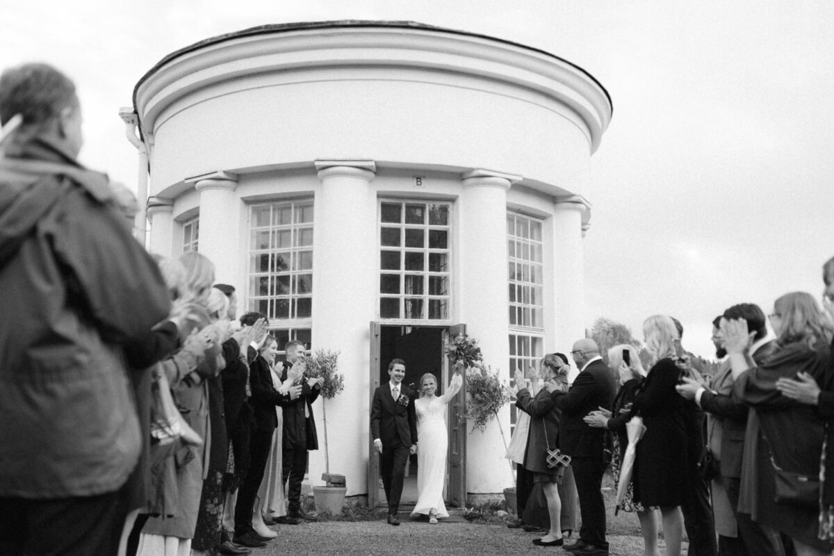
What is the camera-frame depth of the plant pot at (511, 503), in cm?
1081.2
